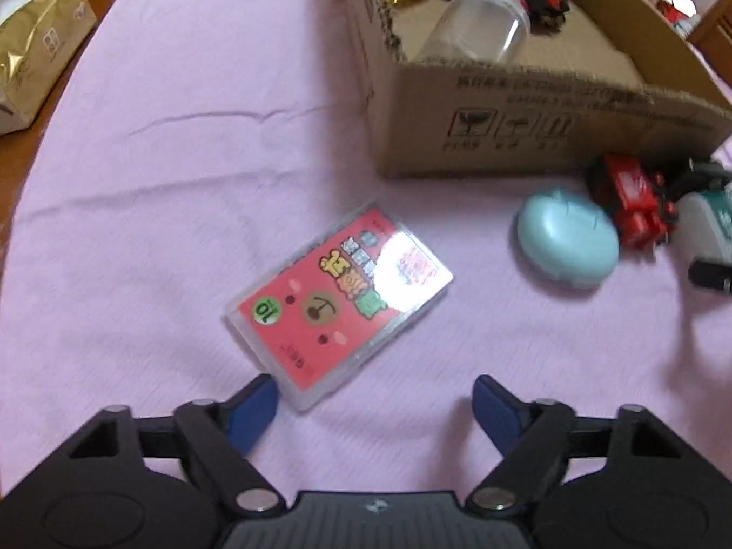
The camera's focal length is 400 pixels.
Planning a pinch grasp on the red card case: how wide is it?
[A] 5 cm
[B] 3 cm
[C] 23 cm
[D] 11 cm
[A]
What's the distance to the red card case from the camera position?
[A] 17 cm
[B] 5 cm
[C] 2 cm
[D] 9 cm
[A]
Camera-to-pink cloth range?
[A] 20 cm
[B] 10 cm
[A]
Length of the red card case (longest side)?
[A] 4 cm
[B] 2 cm
[C] 9 cm
[C]
